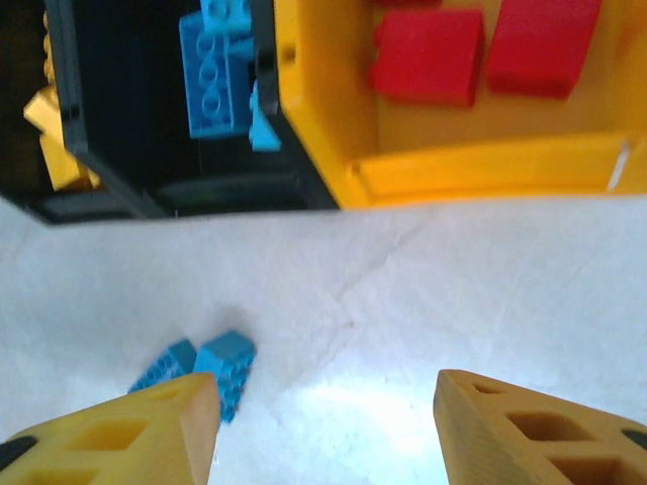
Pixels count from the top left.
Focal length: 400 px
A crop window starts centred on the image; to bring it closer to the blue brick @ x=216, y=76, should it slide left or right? left
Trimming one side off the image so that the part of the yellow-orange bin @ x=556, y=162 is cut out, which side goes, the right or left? right
